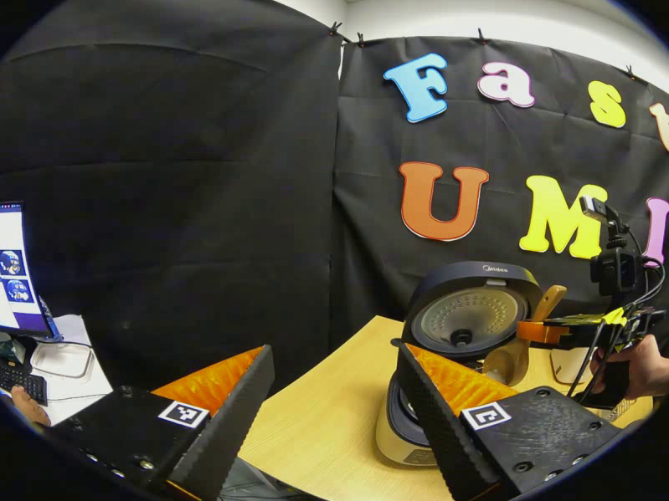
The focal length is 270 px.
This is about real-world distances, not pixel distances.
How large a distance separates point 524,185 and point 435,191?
338 millimetres

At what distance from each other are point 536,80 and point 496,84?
199mm

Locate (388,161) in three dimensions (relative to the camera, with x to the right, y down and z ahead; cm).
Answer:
(20.4, -38.5, 95.6)

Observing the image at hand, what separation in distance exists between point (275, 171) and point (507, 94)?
3.062ft

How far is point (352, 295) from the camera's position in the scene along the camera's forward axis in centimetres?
111.2

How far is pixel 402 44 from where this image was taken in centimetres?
81.0

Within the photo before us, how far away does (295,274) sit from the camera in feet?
3.235

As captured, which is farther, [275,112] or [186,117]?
[275,112]

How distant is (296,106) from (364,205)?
1.647 feet

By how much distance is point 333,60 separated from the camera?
2.881 ft

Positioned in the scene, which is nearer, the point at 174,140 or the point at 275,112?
the point at 174,140

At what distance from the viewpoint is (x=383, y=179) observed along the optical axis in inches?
38.23

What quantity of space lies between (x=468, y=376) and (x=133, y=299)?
0.781 metres

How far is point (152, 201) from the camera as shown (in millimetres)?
572

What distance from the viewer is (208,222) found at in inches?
27.95

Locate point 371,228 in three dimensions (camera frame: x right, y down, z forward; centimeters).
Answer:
(14.1, -9.4, 101.2)

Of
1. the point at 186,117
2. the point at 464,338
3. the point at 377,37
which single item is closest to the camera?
the point at 464,338

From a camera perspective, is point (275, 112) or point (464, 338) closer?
point (464, 338)

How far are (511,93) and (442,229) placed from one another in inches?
26.91

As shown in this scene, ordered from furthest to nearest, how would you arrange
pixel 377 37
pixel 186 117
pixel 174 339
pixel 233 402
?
pixel 377 37, pixel 174 339, pixel 186 117, pixel 233 402

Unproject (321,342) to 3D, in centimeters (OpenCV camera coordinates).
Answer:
(-6.4, 48.0, 115.8)

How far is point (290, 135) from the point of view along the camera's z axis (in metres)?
0.840

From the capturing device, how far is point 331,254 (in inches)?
43.59
